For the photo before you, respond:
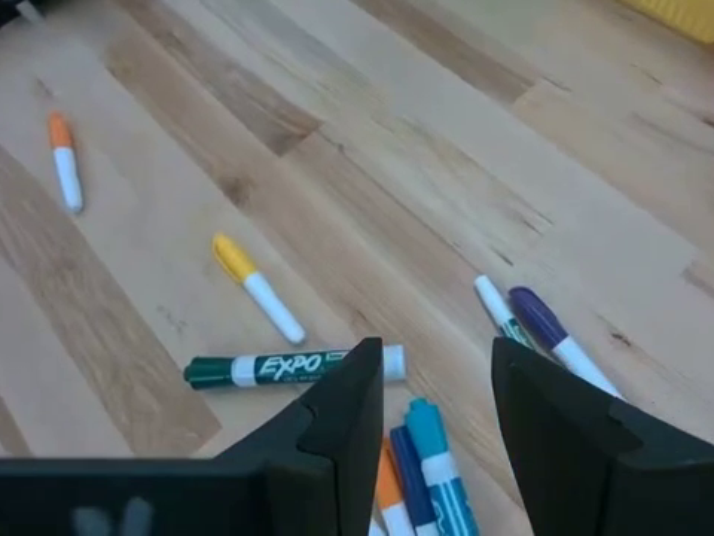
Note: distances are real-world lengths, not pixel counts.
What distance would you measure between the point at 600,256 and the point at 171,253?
26.5cm

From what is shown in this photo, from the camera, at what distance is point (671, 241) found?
0.267 metres

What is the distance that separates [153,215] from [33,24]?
0.241 metres

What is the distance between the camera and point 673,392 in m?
0.237

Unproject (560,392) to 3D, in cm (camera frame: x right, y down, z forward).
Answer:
(3.2, 2.0, 7.4)

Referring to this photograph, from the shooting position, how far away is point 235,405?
27.4 cm

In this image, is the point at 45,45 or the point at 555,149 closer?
the point at 555,149

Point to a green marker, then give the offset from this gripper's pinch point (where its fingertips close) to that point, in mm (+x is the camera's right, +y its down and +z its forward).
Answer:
(286, 369), offset (-55, 35, 151)

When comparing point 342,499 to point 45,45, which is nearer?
point 342,499

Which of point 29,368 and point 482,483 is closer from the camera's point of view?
point 482,483

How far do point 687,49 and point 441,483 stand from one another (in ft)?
1.073

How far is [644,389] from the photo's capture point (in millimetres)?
240

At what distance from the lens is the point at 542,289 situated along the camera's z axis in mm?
270

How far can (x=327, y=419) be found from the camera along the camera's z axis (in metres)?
0.068

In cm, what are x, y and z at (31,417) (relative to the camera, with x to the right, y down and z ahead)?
(-18.8, 8.7, 29.1)

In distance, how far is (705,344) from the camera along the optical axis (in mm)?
243

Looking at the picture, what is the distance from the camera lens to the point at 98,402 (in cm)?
28.8

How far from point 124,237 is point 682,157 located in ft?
1.188
